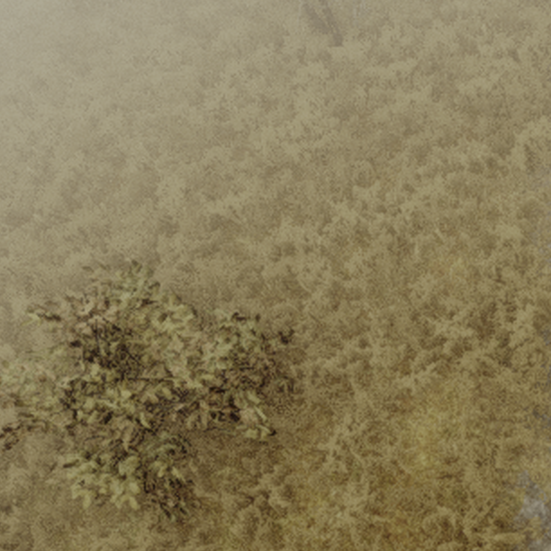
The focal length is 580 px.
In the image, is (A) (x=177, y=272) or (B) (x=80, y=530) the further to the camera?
(A) (x=177, y=272)

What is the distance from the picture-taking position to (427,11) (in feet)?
31.9

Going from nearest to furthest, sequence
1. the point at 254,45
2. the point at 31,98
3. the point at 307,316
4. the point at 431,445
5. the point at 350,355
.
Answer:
1. the point at 431,445
2. the point at 350,355
3. the point at 307,316
4. the point at 254,45
5. the point at 31,98

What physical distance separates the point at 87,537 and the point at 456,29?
8926 millimetres

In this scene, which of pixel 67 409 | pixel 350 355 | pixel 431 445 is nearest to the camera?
pixel 67 409

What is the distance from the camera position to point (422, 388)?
6.16 meters

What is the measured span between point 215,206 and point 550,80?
532cm

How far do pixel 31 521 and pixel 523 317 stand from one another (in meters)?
6.17

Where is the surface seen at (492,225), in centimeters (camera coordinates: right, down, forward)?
(269, -61, 673)

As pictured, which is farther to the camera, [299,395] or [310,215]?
[310,215]

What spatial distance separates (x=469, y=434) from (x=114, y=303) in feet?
12.3

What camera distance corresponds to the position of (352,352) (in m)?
6.65

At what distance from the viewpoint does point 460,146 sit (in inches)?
303

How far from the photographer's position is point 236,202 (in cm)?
827

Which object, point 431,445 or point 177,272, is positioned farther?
point 177,272

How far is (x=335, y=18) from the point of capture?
10854mm

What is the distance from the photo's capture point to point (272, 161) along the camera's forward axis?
30.7 ft

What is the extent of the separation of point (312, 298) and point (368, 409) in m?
1.66

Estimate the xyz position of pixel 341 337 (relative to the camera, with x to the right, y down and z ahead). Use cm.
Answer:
(84, 75, 694)

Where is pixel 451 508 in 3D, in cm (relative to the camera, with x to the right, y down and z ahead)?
(176, 231, 546)

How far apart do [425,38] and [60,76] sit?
750 centimetres

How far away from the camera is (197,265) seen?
25.4 ft

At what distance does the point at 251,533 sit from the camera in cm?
610
